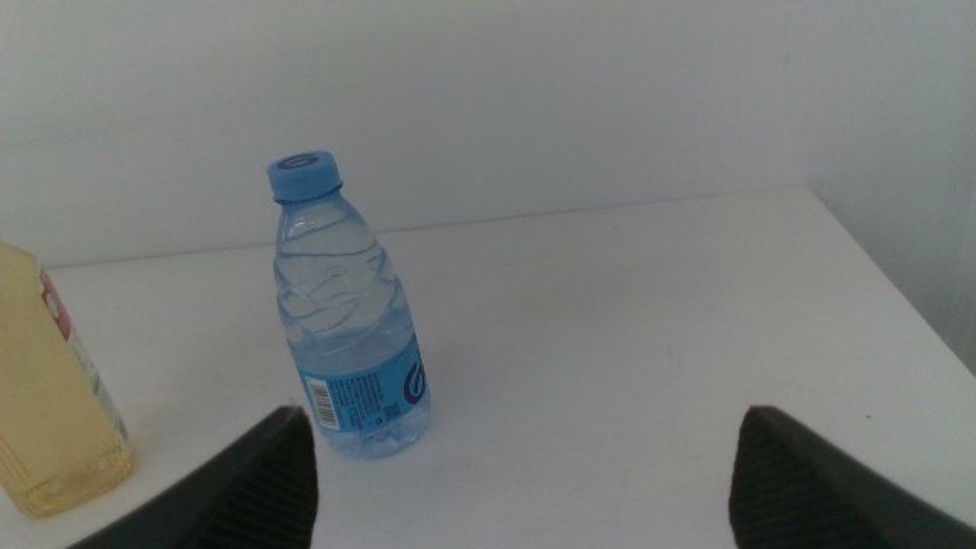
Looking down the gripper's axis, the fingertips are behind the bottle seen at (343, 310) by twenty-one centimetres.
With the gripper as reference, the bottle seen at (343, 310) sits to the left.
